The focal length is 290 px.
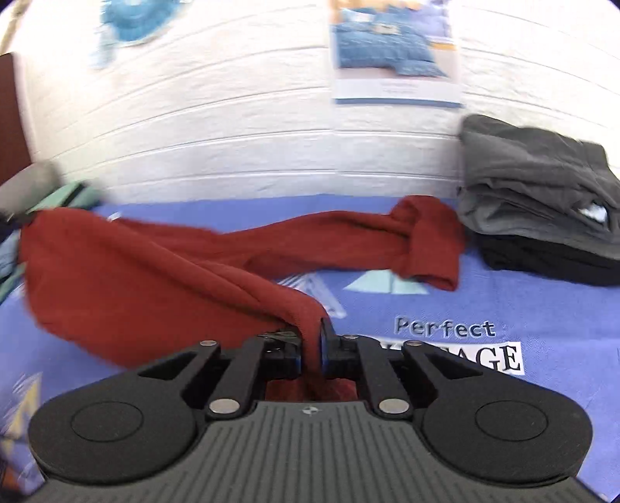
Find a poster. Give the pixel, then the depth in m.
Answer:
(395,50), 0.349 m

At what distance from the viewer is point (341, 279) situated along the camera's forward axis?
32.1 cm

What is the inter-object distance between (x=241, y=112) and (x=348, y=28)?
0.242 meters

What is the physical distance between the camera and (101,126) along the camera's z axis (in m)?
0.549

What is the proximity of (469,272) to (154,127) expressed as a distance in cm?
65.1

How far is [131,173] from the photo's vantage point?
0.618 meters

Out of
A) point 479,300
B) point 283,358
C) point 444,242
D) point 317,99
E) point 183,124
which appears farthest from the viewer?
point 183,124

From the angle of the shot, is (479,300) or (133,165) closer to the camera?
(479,300)

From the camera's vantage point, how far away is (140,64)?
0.436 metres

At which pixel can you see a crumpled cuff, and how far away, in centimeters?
(426,240), 30.9 centimeters

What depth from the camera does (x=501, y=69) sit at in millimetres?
312

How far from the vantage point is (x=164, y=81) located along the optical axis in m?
0.454

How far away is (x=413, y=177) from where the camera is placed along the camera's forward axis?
0.471 metres

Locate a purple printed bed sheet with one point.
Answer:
[504, 302]

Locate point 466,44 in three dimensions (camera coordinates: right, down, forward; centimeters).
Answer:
(23.6, -32.2, 30.8)

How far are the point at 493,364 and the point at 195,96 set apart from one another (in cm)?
61.6

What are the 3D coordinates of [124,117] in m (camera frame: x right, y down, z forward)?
(-0.445, -0.326, 0.522)

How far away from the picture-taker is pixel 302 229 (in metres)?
0.383

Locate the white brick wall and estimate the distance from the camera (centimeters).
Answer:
(233, 136), 50.4 centimeters

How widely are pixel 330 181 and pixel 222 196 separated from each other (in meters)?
0.239

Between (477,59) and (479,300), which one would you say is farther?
(477,59)
